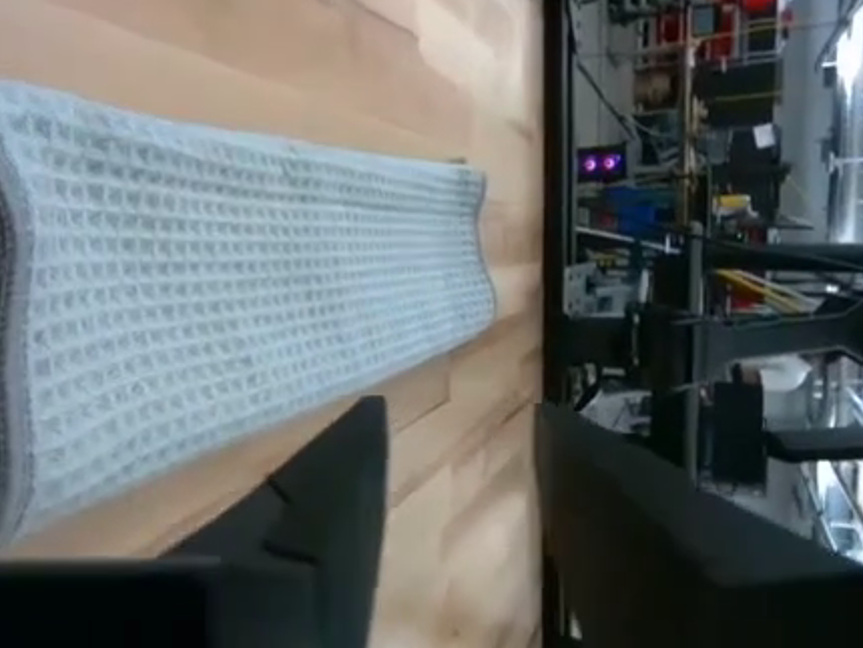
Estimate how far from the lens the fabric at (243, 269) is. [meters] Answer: Close to 0.228 m.
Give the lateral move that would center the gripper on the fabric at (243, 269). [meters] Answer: My estimate is 0.066 m left.
